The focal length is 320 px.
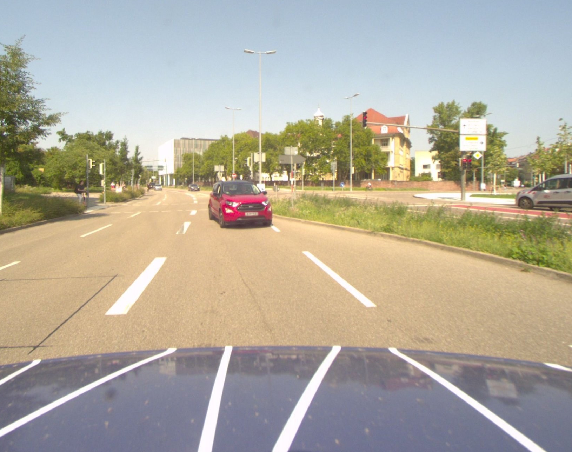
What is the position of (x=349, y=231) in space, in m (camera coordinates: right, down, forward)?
(1.82, 0.11, 10.31)

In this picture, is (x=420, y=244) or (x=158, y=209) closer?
(x=420, y=244)

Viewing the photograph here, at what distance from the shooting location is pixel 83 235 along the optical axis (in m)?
9.76

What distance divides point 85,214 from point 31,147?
6.30 m

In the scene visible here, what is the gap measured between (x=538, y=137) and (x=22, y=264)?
39.2 metres

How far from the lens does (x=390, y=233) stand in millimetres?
8944

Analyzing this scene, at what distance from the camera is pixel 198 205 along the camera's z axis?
21904 millimetres

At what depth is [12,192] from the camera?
76.8 feet

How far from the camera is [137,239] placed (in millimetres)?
9219

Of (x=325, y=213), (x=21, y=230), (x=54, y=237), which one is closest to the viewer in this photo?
(x=54, y=237)

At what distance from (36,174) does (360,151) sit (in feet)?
223

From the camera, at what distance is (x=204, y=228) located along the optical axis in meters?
11.4

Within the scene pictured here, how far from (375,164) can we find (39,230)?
7900cm

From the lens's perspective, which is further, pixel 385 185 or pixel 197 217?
pixel 385 185

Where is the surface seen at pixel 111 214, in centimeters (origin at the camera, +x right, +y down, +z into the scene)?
(-978, -58, 1644)

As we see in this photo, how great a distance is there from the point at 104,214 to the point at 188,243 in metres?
10.6

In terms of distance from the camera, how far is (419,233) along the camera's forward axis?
8.27 meters

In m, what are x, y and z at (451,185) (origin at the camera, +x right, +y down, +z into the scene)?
(37.43, -9.97, 82.15)

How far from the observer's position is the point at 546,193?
58.0 feet

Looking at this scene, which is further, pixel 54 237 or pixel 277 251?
pixel 54 237

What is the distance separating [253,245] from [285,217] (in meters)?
4.94

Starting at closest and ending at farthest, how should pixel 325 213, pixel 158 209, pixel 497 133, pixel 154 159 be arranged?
pixel 325 213 → pixel 158 209 → pixel 154 159 → pixel 497 133

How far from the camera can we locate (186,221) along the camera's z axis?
1347cm
